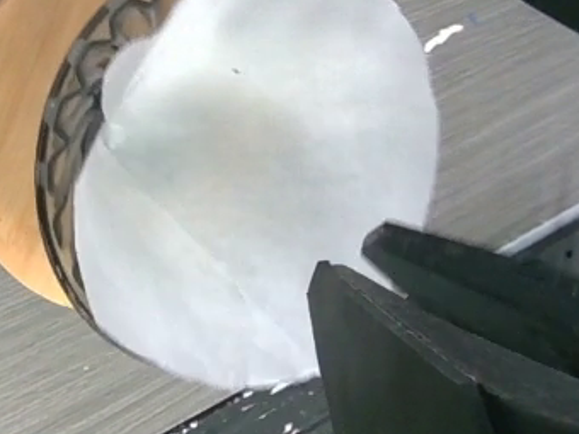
The estimated depth of point (384, 21) from the camera is 183 millimetres.
Out of point (447, 135) and point (336, 26), the one further from the camera is point (447, 135).
Looking through the camera, point (474, 133) is about 492 millimetres away.
